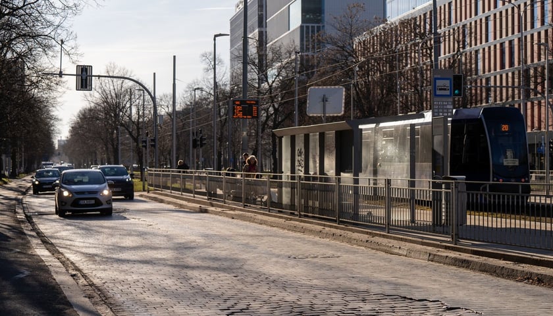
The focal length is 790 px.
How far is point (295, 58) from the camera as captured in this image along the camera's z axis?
6284 centimetres

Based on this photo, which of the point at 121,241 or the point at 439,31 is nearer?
the point at 121,241

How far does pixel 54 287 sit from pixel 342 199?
27.4 feet

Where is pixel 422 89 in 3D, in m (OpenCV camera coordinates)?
(8.93, -4.20, 48.44)

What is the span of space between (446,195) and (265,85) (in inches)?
2126

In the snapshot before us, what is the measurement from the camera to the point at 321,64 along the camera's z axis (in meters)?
58.8

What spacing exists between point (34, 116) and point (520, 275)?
1559 inches

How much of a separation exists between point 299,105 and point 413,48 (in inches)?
450

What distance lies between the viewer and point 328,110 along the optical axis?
35594 millimetres

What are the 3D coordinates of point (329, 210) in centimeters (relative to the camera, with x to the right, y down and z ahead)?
(119, 119, 1781)

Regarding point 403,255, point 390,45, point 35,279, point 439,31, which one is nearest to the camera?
point 35,279

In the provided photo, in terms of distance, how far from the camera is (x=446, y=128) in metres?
16.3

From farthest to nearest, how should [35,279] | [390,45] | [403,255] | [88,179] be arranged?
1. [390,45]
2. [88,179]
3. [403,255]
4. [35,279]

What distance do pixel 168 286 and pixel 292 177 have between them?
36.0ft

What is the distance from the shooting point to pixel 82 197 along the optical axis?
2441 centimetres

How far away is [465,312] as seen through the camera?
8062 mm

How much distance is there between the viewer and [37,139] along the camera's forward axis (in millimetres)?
74375

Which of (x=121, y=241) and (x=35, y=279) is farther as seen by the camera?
(x=121, y=241)

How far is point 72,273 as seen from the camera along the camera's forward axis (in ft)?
36.3

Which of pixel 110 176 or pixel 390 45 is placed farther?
pixel 390 45

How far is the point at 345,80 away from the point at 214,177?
98.4 feet

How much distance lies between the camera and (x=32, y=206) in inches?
1242

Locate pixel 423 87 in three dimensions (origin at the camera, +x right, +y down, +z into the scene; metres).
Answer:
(9.03, -4.30, 48.75)
